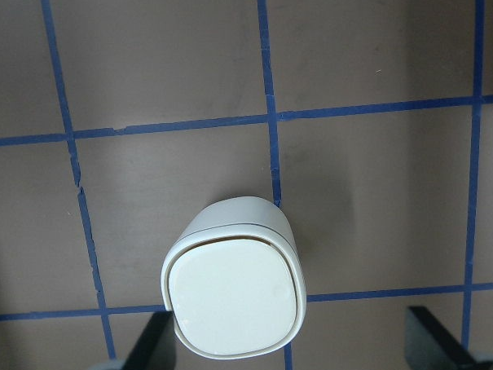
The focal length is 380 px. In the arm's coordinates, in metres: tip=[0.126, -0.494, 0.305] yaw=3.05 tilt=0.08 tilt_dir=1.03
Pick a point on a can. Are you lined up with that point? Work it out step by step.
Can: at (234, 290)
Spot straight below the gripper: (279, 186)
Error right in the picture ~ -0.043 m
Error up in the picture ~ -0.071 m
Picture right, in the arm's axes = (cos(yaw), sin(yaw)) = (cos(3.05), sin(3.05)) = (-0.996, 0.091)
Picture up, in the arm's axes = (-sin(yaw), cos(yaw)) = (-0.091, -0.996)
Move = error right * picture right + error up * picture up = -0.043 * (-0.996, 0.091) + (-0.071) * (-0.091, -0.996) = (0.049, 0.067) m
New position = tip + move = (0.126, -0.494) + (0.049, 0.067) = (0.175, -0.427) m
Distance to move = sqrt(0.049**2 + 0.067**2) = 0.083 m
Lined up (within 0.02 m)? 0.083 >= 0.02, so no
